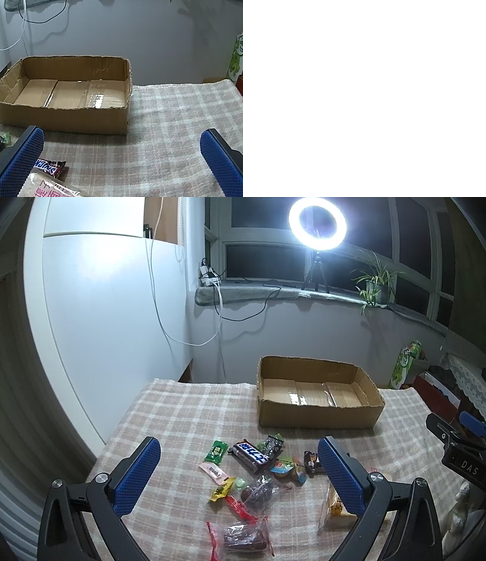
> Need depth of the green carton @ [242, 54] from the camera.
75 centimetres
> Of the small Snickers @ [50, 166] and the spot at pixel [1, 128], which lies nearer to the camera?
the small Snickers @ [50, 166]
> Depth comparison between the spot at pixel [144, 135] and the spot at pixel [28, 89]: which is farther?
the spot at pixel [28, 89]
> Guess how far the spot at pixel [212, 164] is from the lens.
9 centimetres
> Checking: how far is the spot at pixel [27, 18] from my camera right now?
69 centimetres
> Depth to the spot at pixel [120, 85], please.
42 centimetres
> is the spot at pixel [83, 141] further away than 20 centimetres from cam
yes
